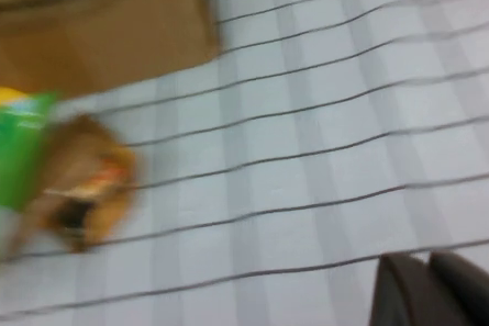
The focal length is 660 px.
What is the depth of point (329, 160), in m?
0.398
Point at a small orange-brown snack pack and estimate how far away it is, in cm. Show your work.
Pixel: (85, 193)
Edges: (39, 181), (126, 213)
Apparent size = √((126 − 39)² + (213 − 181)²) = 93 px
Physical size ≈ 6.2 cm
Depth = focal length × physical size / apparent size = 660 × 6.2 / 93 = 44.0 cm
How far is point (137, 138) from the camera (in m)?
0.468
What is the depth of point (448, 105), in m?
0.399
